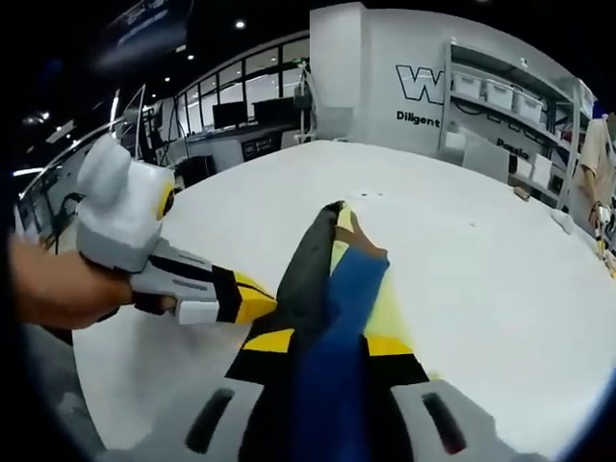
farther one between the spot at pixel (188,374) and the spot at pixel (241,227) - The spot at pixel (241,227)
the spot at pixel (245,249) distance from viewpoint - 272 millimetres
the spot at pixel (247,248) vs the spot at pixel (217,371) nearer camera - The spot at pixel (217,371)
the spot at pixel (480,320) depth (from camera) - 181 millimetres
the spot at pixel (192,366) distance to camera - 133 millimetres
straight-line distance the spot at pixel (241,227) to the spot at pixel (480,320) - 383 millimetres
